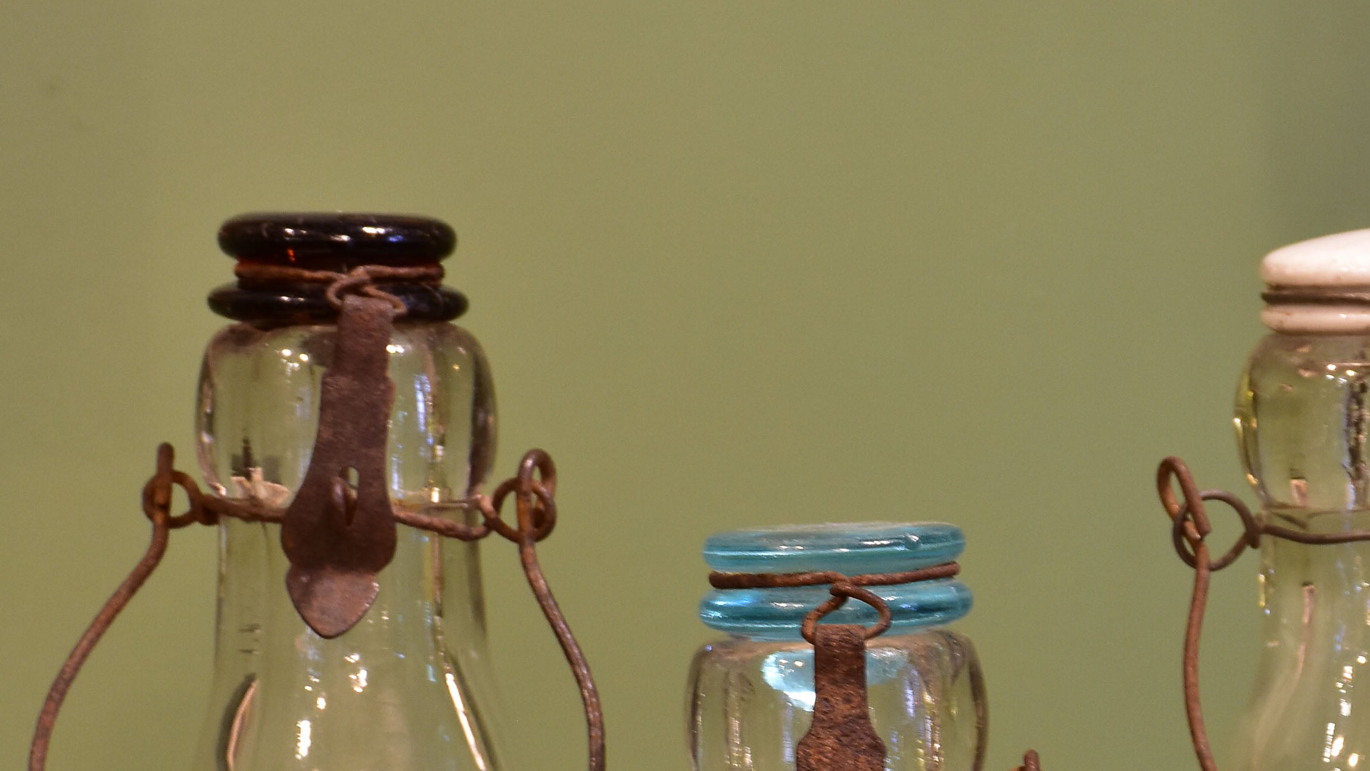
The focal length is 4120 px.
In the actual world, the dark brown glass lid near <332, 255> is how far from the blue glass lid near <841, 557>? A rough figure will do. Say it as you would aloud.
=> Eleven centimetres
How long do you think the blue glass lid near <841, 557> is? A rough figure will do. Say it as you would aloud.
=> Five centimetres
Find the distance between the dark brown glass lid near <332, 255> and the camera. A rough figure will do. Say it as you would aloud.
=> Seventy-six centimetres
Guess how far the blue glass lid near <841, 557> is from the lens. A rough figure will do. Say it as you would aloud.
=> Seventy-three centimetres
